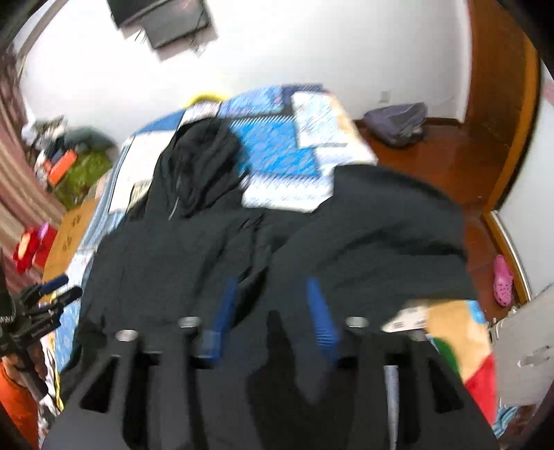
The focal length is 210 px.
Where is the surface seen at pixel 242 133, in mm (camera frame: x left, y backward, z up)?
(77, -531, 261)

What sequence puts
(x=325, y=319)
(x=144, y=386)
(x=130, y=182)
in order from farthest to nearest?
(x=130, y=182)
(x=325, y=319)
(x=144, y=386)

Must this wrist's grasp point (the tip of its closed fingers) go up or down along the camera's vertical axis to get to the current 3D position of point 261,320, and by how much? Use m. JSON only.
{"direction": "down", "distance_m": 0.046}

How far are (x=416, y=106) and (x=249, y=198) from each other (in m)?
1.373

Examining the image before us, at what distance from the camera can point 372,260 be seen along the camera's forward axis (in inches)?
7.35

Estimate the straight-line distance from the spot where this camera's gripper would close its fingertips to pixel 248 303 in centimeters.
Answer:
7.8

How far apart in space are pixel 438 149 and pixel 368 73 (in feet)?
2.327

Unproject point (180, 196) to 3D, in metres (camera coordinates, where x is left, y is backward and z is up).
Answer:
(0.154, -0.338, 0.058)

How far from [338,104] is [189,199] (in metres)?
0.534

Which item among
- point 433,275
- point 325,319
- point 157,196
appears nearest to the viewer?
point 325,319

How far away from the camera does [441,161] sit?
3.313 ft

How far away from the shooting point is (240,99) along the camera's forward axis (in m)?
0.586

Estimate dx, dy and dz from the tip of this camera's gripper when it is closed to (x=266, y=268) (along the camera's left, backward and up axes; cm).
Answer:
(0.6, -8.7, -0.3)

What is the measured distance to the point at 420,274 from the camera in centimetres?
17.4

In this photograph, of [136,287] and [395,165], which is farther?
[395,165]

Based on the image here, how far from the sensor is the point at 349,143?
46.1 centimetres

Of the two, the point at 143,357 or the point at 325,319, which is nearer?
the point at 143,357

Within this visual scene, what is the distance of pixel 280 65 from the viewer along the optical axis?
1.037m

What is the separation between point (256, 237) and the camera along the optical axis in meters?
0.267

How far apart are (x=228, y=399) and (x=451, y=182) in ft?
4.638

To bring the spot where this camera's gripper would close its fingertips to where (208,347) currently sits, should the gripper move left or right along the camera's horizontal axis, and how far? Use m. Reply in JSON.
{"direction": "left", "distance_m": 0.023}

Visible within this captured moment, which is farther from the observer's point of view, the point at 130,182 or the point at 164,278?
the point at 130,182

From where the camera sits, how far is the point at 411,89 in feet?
3.486

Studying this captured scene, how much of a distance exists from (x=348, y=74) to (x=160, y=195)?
4.554ft

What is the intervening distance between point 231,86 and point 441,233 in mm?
1403

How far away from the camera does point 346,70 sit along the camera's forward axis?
1.036 metres

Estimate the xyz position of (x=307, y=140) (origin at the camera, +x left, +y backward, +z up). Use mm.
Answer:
(-91, -485, 218)
